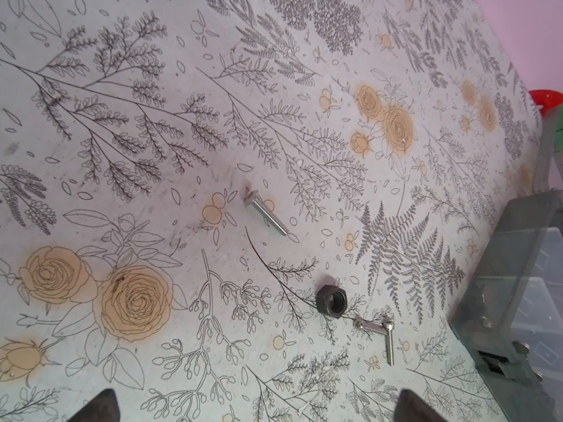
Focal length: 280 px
Q: Does the black nut lie left or right of the jaws? Answer in a sentence.
A: Aligning the TCP with the black nut requires a shift to the right.
Q: How far is the silver screw near (251, 200) from the tool's pointing line, up or down, in the wrist camera image? Answer in a sentence.
A: To line the gripper up with the silver screw near (251, 200) in its own frame, it must move 26 mm up.
Q: What distance along the pointing axis separates the jaws from the black nut? Answer in a sentence.
A: The black nut lies ahead of the gripper tips, along the gripper axis, by 101 mm.
